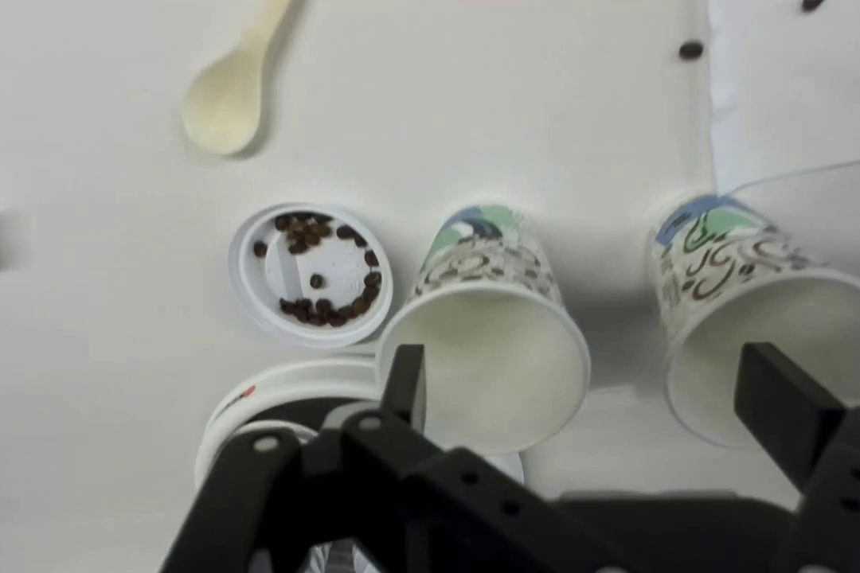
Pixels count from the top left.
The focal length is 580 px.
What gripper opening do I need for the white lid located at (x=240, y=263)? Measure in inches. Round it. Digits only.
4
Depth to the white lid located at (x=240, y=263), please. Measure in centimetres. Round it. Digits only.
33
